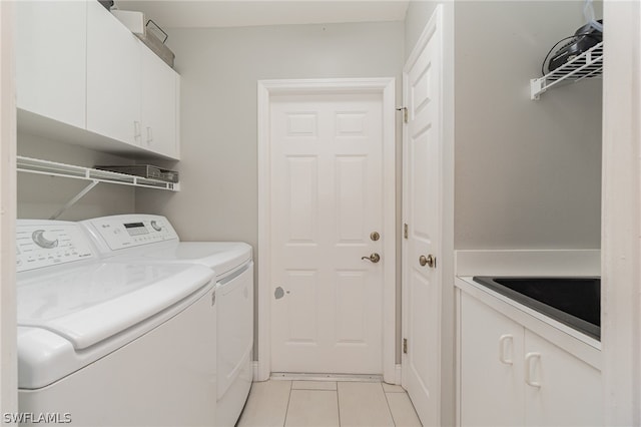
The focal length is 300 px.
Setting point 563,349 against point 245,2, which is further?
point 245,2

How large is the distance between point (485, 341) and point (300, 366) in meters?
1.47

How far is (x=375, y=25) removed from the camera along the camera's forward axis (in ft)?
6.75

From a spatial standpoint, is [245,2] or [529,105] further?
[245,2]

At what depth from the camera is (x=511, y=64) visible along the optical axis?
123 centimetres

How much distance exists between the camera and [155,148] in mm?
1827

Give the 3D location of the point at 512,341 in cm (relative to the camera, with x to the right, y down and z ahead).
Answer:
(60, 40, 93)

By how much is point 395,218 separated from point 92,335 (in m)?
1.77

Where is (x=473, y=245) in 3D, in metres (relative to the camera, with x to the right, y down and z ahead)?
(0.65, 0.13, 1.25)

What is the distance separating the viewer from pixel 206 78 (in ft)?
6.97

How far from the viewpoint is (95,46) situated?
131 cm

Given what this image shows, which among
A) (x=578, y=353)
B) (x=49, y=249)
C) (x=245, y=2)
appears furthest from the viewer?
(x=245, y=2)

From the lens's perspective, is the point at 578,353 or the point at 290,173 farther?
the point at 290,173

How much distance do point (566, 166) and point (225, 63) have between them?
2115mm

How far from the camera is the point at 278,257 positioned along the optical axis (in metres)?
2.17

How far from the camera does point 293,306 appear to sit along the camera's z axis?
217 centimetres

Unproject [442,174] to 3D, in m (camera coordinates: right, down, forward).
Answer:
(0.57, -0.18, 1.38)

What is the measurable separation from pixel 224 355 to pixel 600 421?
1.32m

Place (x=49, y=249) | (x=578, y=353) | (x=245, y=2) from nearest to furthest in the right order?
(x=578, y=353), (x=49, y=249), (x=245, y=2)

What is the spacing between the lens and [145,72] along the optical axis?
1.69 m

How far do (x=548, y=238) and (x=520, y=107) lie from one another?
553mm

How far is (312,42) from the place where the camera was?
2086 mm

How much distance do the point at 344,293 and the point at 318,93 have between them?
57.8 inches
